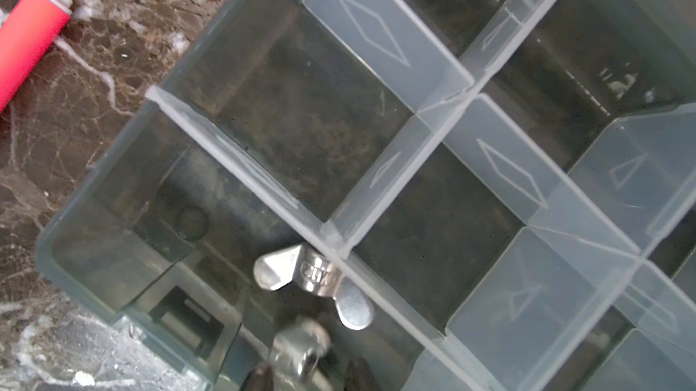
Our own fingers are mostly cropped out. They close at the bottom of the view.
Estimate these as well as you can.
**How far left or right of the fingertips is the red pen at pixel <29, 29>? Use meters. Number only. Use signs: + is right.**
-0.113

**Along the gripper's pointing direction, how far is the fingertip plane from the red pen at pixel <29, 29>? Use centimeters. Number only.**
9.2

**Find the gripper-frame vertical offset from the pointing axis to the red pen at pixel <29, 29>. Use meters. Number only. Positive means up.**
0.079

